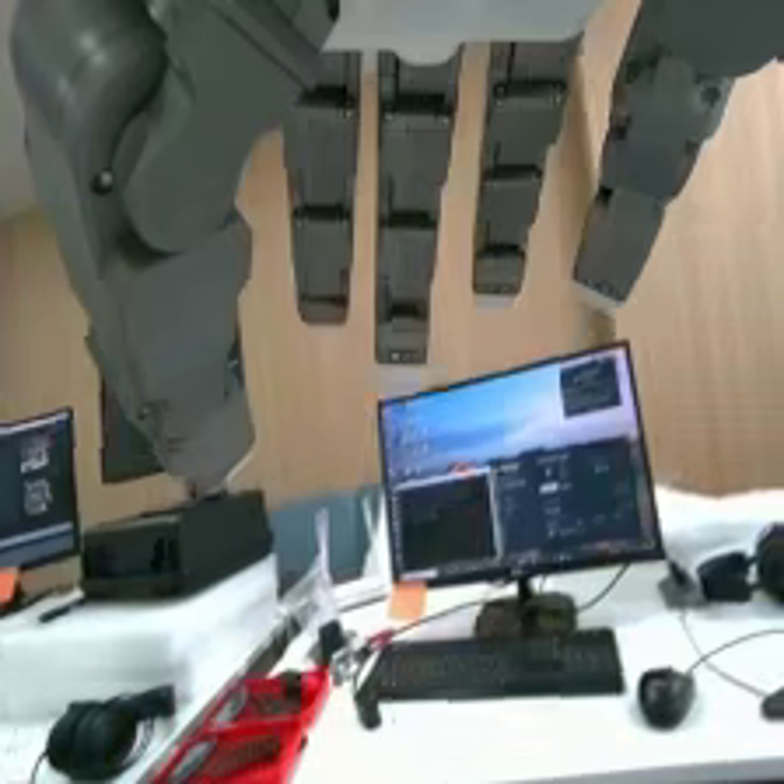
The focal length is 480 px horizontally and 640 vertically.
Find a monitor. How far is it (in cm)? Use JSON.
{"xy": [537, 470], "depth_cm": 97.2}
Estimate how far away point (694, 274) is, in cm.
226.4
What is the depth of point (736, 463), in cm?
221.0
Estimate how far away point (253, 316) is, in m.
2.978
